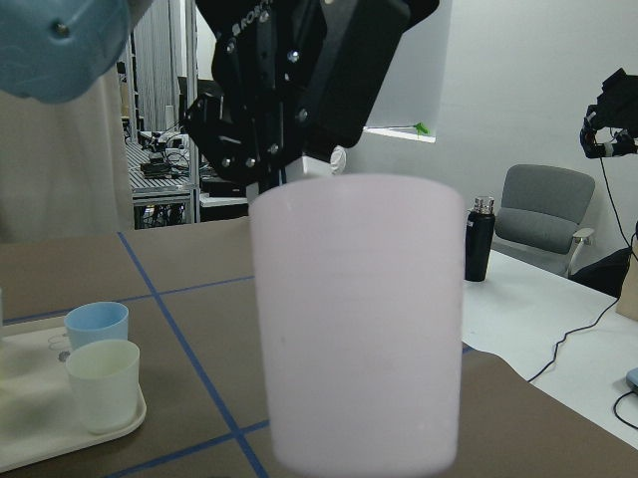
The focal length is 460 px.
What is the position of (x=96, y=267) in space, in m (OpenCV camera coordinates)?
(-0.463, 0.062, 0.953)

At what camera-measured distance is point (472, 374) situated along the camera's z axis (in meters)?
0.665

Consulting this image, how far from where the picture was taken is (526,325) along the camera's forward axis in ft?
3.417

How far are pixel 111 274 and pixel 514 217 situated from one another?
2192 millimetres

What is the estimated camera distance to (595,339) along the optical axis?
39.13 inches

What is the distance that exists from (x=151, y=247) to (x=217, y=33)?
89.9 centimetres

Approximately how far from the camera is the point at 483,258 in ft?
4.071

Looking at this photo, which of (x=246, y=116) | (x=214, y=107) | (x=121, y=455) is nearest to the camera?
(x=246, y=116)

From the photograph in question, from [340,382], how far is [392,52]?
15.0 cm

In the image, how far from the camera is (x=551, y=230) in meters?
2.365

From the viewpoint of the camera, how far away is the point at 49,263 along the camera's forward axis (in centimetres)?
96.2

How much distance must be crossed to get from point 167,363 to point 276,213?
556 mm

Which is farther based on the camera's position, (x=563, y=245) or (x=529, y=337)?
(x=563, y=245)

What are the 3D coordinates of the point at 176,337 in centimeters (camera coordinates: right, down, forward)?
(-22.3, 15.6, 71.9)

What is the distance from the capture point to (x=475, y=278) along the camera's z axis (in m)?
1.256

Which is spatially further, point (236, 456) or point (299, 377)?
point (236, 456)

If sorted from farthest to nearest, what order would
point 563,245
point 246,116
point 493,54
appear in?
point 493,54 → point 563,245 → point 246,116

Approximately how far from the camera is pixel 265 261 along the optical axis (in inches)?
6.92

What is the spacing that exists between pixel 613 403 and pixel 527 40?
2311 mm

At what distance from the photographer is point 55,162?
60.77 inches

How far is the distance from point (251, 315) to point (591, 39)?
2336mm

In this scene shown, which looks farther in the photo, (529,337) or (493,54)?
(493,54)

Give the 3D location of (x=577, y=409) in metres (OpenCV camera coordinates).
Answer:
(0.431, 0.289, 0.769)
